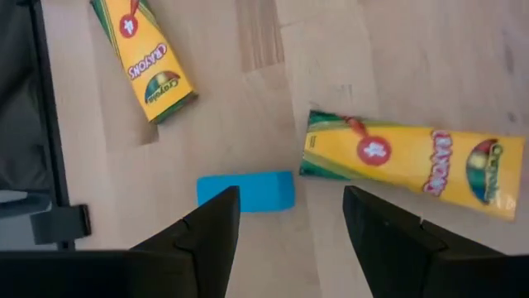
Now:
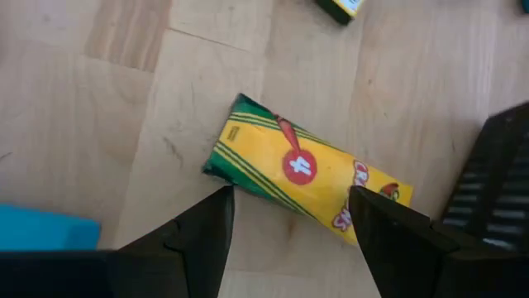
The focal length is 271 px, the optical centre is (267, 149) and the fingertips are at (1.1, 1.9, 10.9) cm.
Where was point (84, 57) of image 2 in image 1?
[243, 74]
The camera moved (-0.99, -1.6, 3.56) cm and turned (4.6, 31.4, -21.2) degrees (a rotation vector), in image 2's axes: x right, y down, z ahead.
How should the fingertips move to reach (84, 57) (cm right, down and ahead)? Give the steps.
Same point in image 1: (243, 74)
Lens distortion: small, but there's too little parallax to triangulate reliably
Depth by eye ~ 11.0 cm
Right of the camera ~ -7.6 cm
Down from the camera ~ -3.8 cm
Offset = (right, down, depth) - fingertips = (-7.6, -3.8, 11.0) - (1.1, 1.9, 10.9) = (-8.7, -5.7, 0.1) cm
Between the fingers? no
